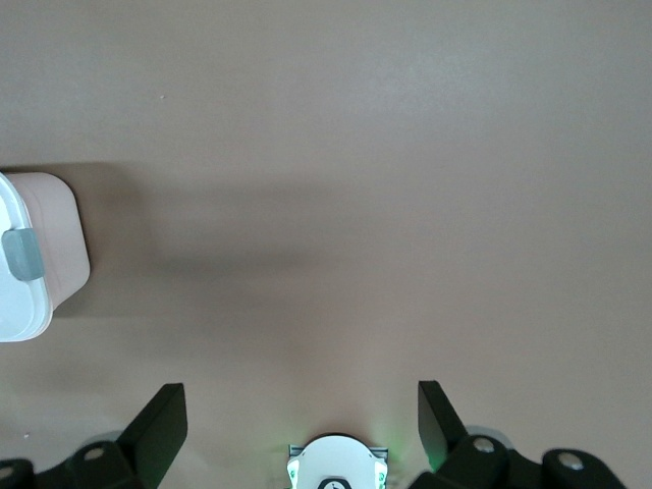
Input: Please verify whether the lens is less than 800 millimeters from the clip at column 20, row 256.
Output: yes
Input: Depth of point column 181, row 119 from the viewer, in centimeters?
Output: 57.4
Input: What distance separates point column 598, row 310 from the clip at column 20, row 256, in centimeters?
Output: 83.0
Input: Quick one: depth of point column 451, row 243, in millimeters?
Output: 609
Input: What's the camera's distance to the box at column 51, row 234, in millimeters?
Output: 532
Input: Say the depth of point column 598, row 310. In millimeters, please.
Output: 629
